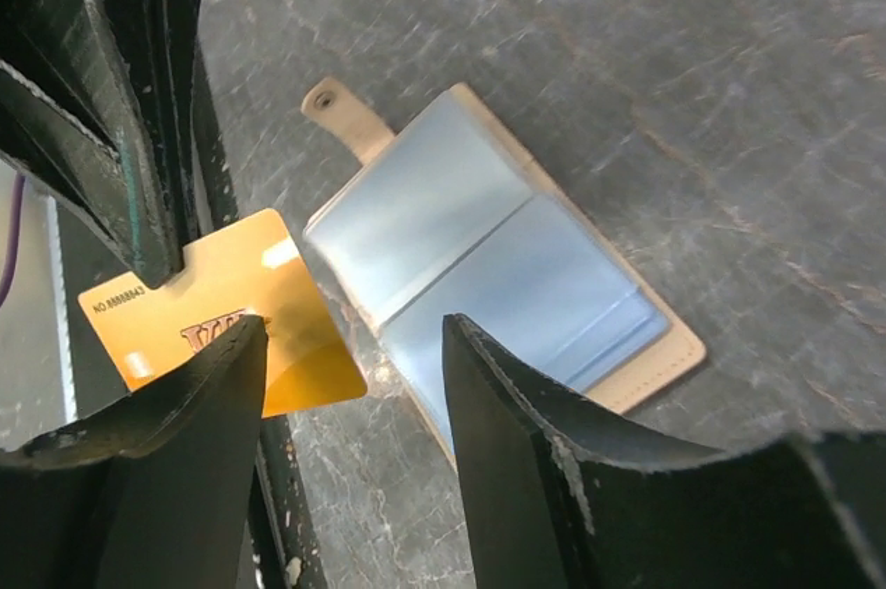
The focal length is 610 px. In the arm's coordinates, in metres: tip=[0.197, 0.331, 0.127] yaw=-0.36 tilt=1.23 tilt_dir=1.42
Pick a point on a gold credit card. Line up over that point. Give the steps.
Gold credit card: pixel (245, 275)
Where the gripper would land: (354, 325)
Offset right in the image ≈ -0.024 m
Offset up in the image ≈ 0.013 m
Image right, in the arm's axes = (cos(yaw), sin(yaw)) = (cos(-0.36), sin(-0.36)) = (0.936, -0.352)
Image up, in the arm's axes = (-sin(yaw), cos(yaw)) = (0.352, 0.936)
Move = offset right × image right + offset up × image up = -0.024 × (0.936, -0.352) + 0.013 × (0.352, 0.936) = (-0.018, 0.021) m
Target = tip + move = (0.197, 0.331) + (-0.018, 0.021) = (0.179, 0.352) m
Distance to move = √((-0.018)² + 0.021²) = 0.028 m
Lined up before moving (within 0.02 m)? 0.028 ≥ 0.02, so no
